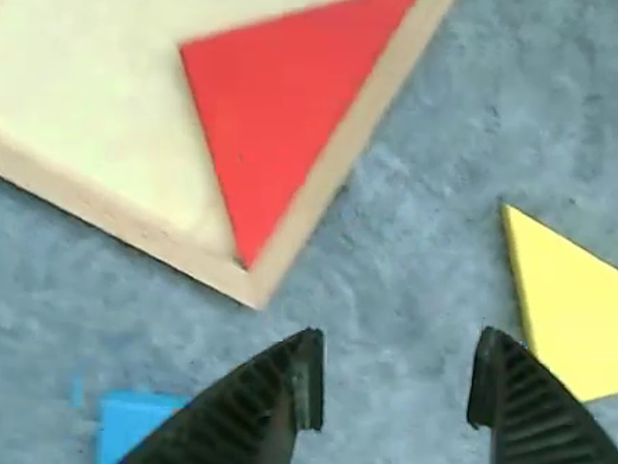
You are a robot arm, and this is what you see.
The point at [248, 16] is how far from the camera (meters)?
approx. 0.179 m
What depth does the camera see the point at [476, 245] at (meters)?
approx. 0.190 m
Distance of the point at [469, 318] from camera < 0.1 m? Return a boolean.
false
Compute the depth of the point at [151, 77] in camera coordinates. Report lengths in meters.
approx. 0.184 m
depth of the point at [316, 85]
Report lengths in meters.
approx. 0.174 m
